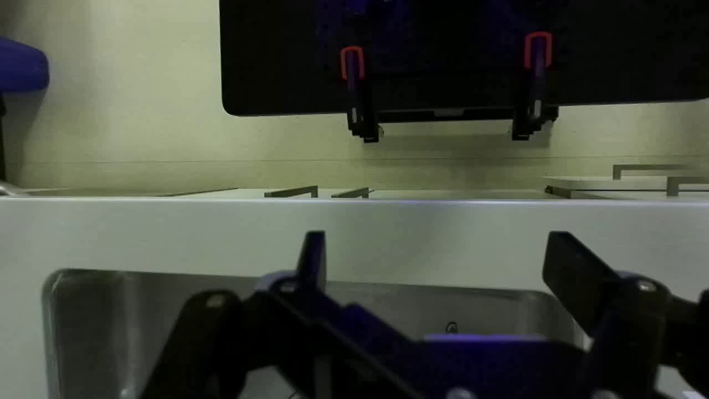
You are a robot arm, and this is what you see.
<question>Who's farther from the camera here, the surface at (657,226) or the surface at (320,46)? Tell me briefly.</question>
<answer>I'd go with the surface at (320,46).</answer>
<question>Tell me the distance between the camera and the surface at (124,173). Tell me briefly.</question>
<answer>Roughly 1450 millimeters.</answer>
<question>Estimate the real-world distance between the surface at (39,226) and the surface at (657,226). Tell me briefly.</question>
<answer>About 791 millimeters apart.</answer>
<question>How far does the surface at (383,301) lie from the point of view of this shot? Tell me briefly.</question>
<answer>Its depth is about 613 millimeters.</answer>
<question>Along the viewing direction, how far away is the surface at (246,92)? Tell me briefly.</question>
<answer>Roughly 577 millimeters from the viewpoint.</answer>
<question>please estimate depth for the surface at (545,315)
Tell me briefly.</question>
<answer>The camera is 544 millimeters from the surface at (545,315).</answer>
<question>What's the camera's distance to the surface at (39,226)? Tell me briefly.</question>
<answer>577 millimeters.</answer>
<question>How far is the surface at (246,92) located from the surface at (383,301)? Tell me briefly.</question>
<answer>Roughly 365 millimeters.</answer>
